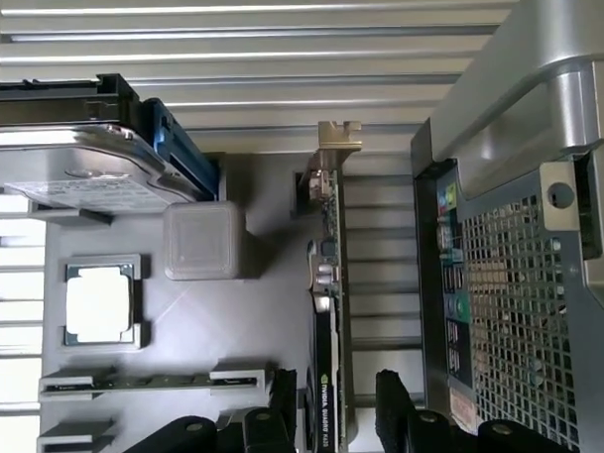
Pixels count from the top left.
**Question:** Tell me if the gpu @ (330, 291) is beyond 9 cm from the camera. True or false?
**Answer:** True.

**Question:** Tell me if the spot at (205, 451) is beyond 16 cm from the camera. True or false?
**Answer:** False.

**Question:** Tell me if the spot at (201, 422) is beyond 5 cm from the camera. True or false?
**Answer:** True.

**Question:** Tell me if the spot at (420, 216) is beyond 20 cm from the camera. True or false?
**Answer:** True.

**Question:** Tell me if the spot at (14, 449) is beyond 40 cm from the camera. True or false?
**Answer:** False.

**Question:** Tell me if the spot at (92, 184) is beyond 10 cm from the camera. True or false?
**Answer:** True.

